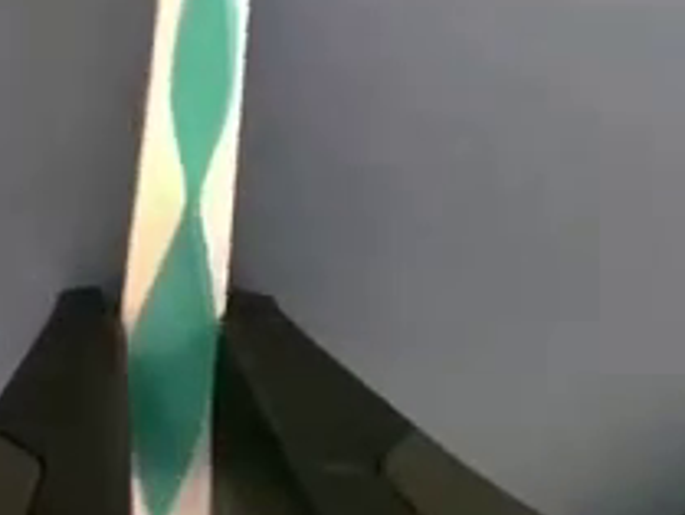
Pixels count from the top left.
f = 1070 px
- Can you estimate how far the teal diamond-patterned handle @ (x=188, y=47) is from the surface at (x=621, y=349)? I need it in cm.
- 6.5 cm
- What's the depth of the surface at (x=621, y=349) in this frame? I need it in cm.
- 13.5 cm
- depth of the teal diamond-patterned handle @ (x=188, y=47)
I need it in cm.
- 10.0 cm
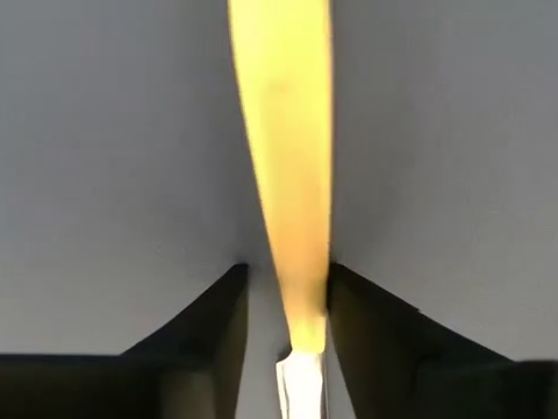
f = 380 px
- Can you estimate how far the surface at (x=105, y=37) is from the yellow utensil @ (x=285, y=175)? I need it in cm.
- 4.9 cm
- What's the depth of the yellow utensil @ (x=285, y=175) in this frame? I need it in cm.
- 7.8 cm
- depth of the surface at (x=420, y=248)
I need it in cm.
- 10.5 cm
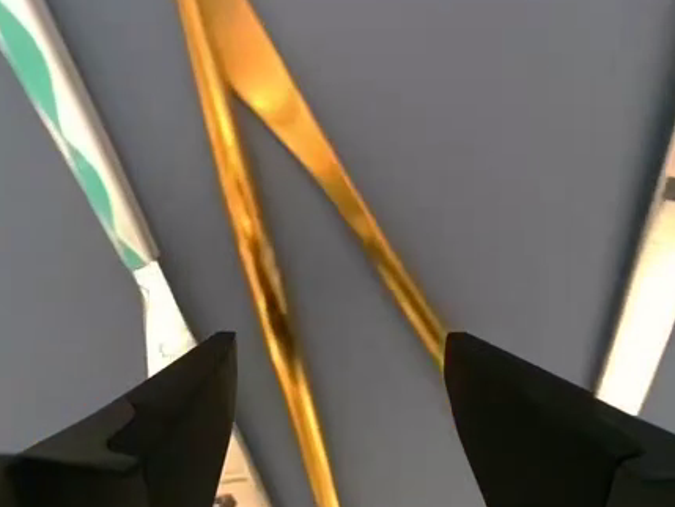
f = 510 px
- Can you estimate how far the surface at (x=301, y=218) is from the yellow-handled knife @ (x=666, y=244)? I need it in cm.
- 8.8 cm
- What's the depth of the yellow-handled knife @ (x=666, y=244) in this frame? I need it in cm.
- 12.9 cm
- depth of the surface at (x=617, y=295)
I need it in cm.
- 13.3 cm
